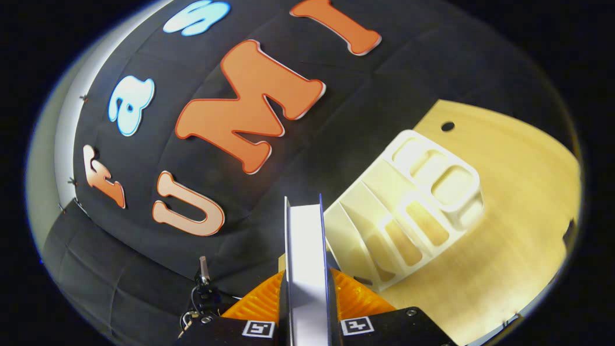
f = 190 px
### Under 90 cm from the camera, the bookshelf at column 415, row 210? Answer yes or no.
Yes

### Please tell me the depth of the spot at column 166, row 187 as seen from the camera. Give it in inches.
19.9

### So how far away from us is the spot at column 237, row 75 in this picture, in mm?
408

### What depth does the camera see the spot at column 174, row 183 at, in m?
0.508

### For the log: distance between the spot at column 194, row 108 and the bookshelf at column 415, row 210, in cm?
67.7

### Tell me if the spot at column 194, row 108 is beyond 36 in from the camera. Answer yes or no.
No

